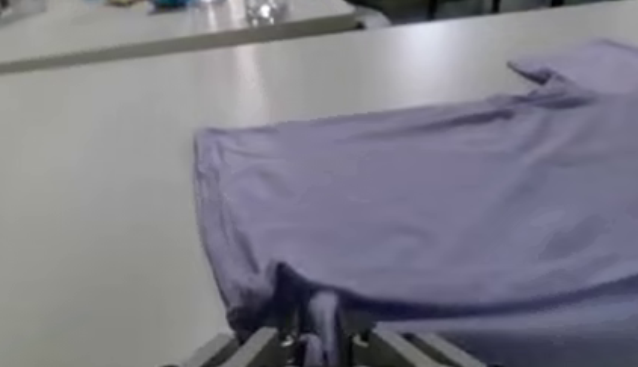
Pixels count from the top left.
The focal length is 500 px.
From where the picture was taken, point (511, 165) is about 38.4 cm away.
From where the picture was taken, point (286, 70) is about 57.4 cm away.
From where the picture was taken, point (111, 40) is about 70.6 cm away.
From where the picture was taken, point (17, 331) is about 27.1 cm away.
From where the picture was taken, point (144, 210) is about 36.2 cm away.
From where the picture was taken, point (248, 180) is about 37.7 cm away.
